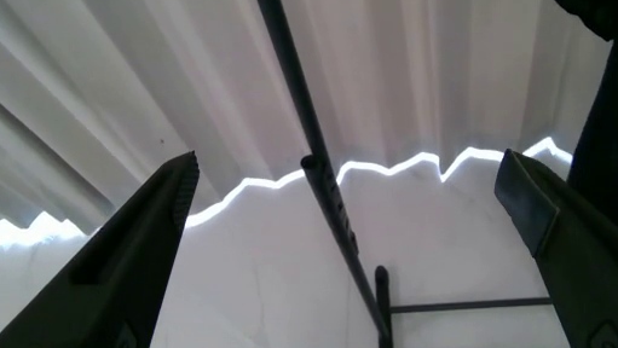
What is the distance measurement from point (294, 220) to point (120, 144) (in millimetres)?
578

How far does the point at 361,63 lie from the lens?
1.05m

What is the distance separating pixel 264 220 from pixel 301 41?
617 mm

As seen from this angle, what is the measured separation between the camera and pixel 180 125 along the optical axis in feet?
3.85

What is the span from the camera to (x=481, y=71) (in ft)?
3.44

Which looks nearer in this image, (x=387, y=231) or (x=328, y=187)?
(x=328, y=187)

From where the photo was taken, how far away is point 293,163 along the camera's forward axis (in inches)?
53.19

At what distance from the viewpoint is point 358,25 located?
38.02 inches

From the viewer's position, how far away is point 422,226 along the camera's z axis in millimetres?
1208

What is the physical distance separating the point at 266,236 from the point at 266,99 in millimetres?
453

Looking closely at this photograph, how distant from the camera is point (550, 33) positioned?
93.7cm

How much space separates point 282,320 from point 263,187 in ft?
1.57

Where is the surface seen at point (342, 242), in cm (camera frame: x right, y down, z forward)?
(5.4, 10.9, 63.1)

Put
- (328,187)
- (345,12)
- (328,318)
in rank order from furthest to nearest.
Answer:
(328,318), (345,12), (328,187)

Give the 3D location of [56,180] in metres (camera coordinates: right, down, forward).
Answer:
(-0.802, 0.021, 1.259)

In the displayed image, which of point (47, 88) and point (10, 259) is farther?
point (10, 259)

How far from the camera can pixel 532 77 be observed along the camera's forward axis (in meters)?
1.04

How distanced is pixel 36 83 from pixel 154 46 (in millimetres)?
316

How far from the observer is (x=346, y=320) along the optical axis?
108.5cm

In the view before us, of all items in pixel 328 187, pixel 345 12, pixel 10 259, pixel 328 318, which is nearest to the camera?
pixel 328 187

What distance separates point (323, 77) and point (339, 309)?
65.2cm

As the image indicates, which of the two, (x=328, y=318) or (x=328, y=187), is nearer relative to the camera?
(x=328, y=187)

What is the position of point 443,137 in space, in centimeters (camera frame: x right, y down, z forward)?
(40.8, -11.2, 119.0)
